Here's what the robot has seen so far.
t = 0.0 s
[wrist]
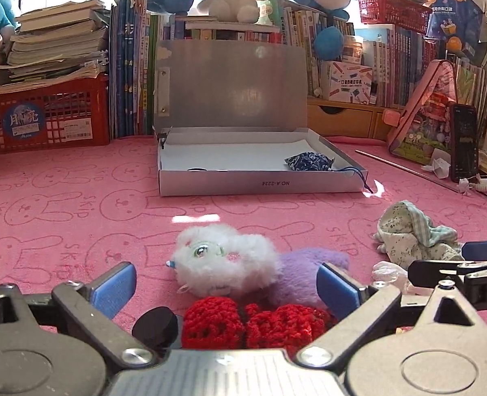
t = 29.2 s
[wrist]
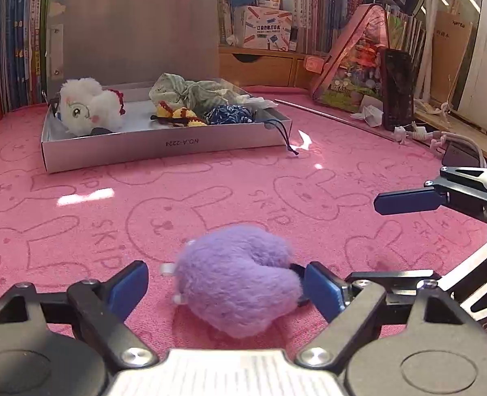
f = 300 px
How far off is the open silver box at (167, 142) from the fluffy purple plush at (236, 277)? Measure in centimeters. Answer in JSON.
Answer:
{"answer_cm": 20.7}
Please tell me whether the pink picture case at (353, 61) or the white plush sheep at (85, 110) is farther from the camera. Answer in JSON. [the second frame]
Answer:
{"answer": "pink picture case"}
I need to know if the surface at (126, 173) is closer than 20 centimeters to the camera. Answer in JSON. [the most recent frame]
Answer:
{"answer": false}
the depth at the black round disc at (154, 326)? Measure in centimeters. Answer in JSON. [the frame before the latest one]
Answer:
{"answer_cm": 18.2}
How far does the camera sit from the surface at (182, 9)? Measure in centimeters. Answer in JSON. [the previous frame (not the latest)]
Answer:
{"answer_cm": 55.4}
